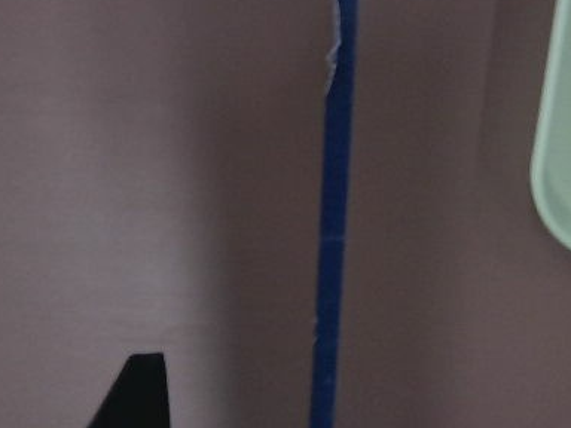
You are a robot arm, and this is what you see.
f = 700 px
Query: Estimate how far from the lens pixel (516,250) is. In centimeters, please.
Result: It's 26.1 centimeters away.
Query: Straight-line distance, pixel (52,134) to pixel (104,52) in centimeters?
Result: The distance is about 3.6 centimeters.
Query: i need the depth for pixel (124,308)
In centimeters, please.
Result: Estimated at 27.9 centimeters.
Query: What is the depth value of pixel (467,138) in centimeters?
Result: I'd say 24.8 centimeters.
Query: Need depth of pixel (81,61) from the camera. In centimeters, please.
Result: That's 24.7 centimeters.
